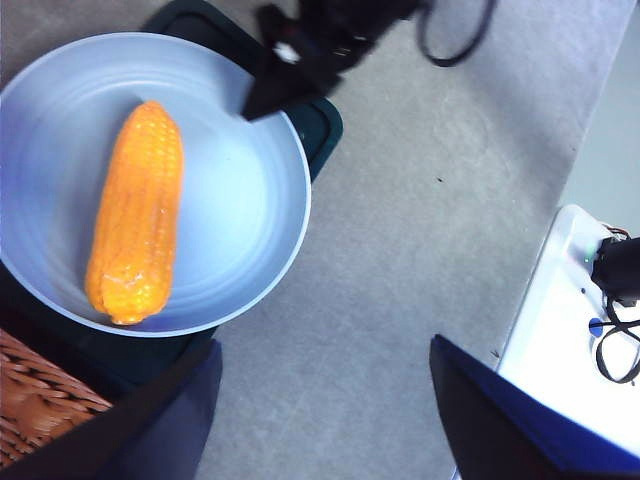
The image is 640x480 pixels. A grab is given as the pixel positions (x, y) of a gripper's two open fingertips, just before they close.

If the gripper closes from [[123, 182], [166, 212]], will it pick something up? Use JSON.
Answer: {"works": false, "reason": "too_narrow"}

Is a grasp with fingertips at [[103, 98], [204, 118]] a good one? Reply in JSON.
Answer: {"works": false, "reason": "off_balance"}

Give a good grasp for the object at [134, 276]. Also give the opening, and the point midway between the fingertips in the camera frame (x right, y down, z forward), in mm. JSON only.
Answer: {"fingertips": [[82, 200], [194, 216]], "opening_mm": 67, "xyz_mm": [-119, -20, 292]}

